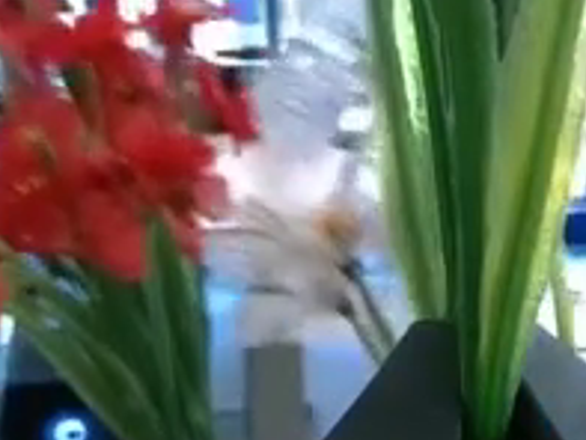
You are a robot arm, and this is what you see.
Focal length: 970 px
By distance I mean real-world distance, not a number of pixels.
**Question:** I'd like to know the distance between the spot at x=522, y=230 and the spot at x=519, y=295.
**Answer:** Close to 6 mm.

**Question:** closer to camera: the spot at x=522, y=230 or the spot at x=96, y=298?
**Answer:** Closer: the spot at x=522, y=230

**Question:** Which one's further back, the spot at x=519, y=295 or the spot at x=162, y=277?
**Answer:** The spot at x=162, y=277, it's more distant.

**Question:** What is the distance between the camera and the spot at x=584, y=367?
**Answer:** Somewhere near 89 mm.

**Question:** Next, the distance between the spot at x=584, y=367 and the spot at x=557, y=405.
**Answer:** My estimate is 10 mm.

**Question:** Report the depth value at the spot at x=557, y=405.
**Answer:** I'd say 81 mm.

